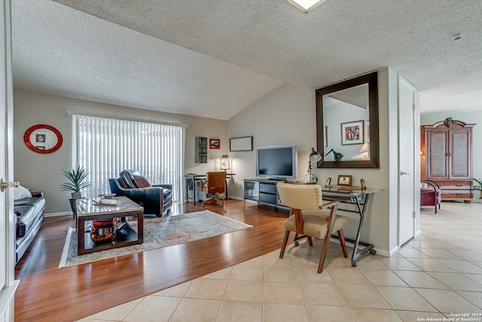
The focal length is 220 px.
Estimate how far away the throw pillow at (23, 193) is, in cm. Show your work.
Edges: (13, 194), (31, 194)
Physical size ≈ 28.1 cm
Size in the image = 31 - 13 = 18 px
Distance = focal length × physical size / size in the image = 220 × 28.1 / 18 = 343.4 cm
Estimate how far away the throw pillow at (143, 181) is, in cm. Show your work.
Edges: (133, 175), (151, 186)
Physical size ≈ 44.2 cm
Size in the image = √((151 - 133)² + (186 - 175)²) = 21 px
Distance = focal length × physical size / size in the image = 220 × 44.2 / 21 = 463.0 cm
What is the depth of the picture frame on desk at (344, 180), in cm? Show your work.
Edges: (337, 180), (352, 180)
Physical size ≈ 19.0 cm
Size in the image = 352 - 337 = 15 px
Distance = focal length × physical size / size in the image = 220 × 19.0 / 15 = 278.7 cm
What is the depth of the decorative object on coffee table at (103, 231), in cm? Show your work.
Edges: (90, 232), (115, 232)
Physical size ≈ 30.3 cm
Size in the image = 115 - 90 = 25 px
Distance = focal length × physical size / size in the image = 220 × 30.3 / 25 = 266.6 cm
